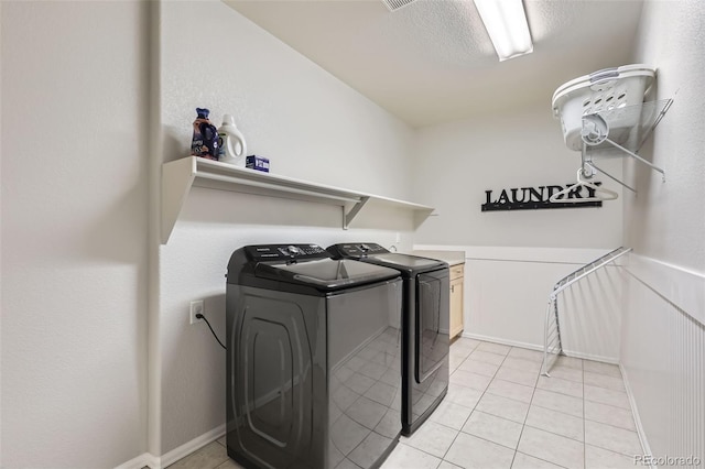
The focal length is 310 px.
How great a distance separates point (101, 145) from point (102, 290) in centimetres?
67

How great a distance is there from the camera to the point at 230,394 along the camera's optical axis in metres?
1.69

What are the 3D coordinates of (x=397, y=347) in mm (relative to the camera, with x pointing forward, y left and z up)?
(1740, -247, -626)

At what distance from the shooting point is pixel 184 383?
1.67 meters

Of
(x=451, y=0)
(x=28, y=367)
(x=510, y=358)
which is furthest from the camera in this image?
(x=510, y=358)

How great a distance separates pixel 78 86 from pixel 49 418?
1430 mm

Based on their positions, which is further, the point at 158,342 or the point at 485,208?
the point at 485,208

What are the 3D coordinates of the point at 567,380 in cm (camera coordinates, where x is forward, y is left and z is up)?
(256, -175, -119)

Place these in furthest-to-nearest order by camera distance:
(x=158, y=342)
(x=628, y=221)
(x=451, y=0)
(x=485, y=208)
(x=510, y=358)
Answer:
(x=485, y=208), (x=510, y=358), (x=628, y=221), (x=451, y=0), (x=158, y=342)

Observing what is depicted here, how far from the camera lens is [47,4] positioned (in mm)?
1301

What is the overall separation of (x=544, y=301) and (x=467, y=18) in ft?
8.77

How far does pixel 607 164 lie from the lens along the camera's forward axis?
295cm

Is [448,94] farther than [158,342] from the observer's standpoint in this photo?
Yes

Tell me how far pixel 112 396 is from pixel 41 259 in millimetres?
713

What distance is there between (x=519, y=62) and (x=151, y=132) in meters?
2.64

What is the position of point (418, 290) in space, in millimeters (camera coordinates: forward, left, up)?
(1895, -395, -336)

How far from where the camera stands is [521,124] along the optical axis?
3.35 m

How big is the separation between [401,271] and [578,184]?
4.68ft

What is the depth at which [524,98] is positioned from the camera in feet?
10.3

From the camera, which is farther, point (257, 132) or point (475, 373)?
point (475, 373)

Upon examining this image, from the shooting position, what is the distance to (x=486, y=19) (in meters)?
1.98

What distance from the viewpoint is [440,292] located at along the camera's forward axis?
7.14ft

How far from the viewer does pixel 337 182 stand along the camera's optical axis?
2771mm
